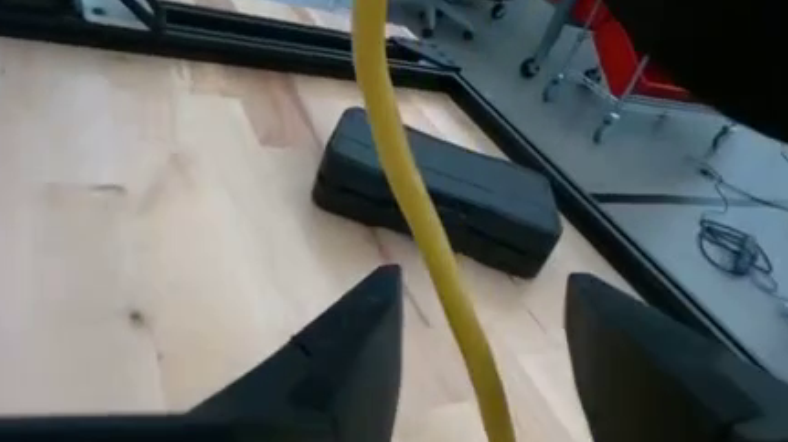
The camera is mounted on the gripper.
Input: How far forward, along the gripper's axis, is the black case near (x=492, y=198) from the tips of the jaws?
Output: The black case near (x=492, y=198): 252 mm.
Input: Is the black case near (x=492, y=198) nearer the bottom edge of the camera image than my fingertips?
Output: No.
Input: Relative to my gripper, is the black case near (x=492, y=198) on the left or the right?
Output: Hmm, right.
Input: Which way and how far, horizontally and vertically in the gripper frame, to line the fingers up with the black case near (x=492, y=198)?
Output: Go 26 mm to the right and 78 mm down.
